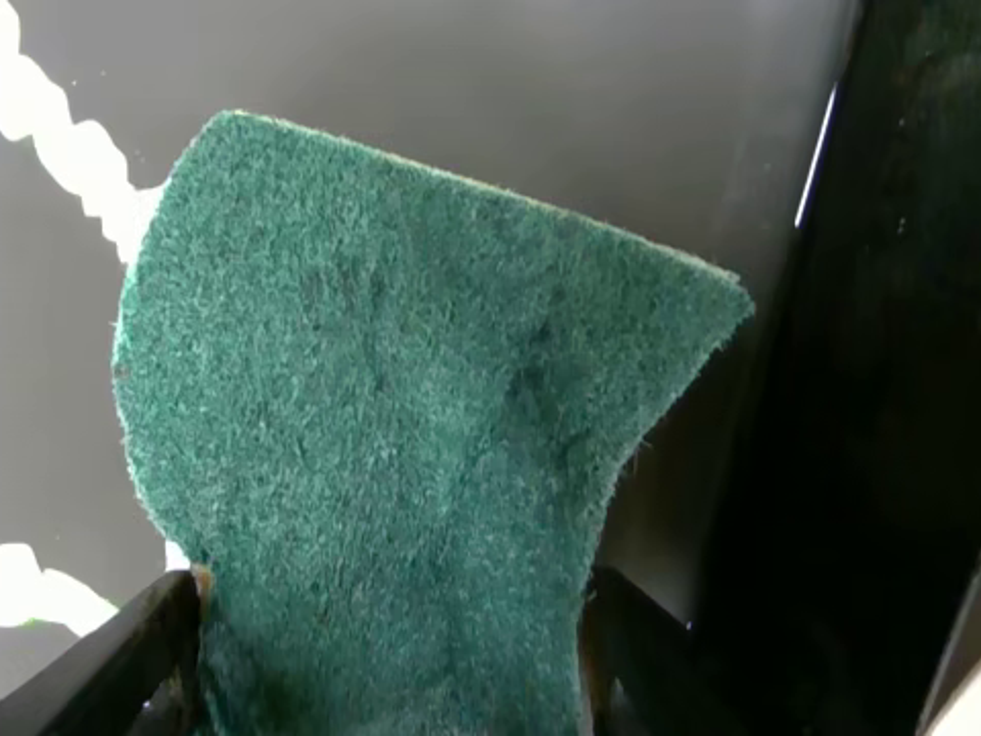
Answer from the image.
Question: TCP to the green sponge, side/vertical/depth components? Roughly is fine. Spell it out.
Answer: right zero centimetres, up four centimetres, back zero centimetres

